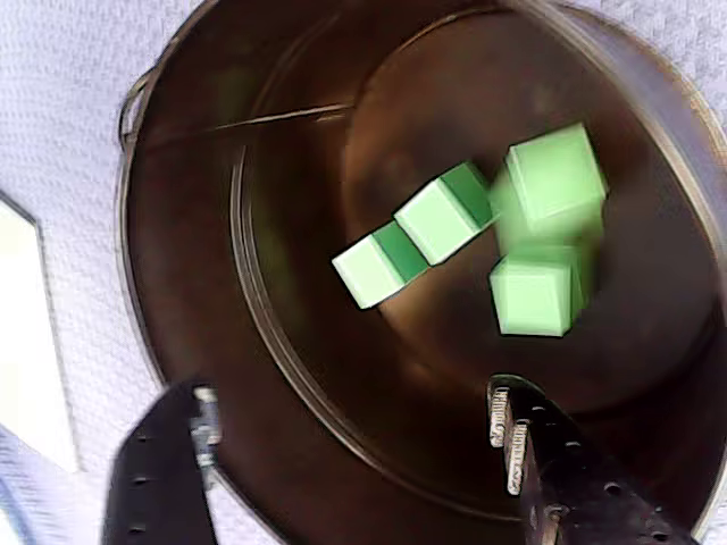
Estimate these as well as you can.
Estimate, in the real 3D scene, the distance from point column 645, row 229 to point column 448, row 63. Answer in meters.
0.089m
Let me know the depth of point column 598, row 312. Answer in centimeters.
21.1cm
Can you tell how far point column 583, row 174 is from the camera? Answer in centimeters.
18.2cm
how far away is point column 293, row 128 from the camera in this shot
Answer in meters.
0.222m
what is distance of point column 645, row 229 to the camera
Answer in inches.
7.6in
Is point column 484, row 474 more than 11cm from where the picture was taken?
yes
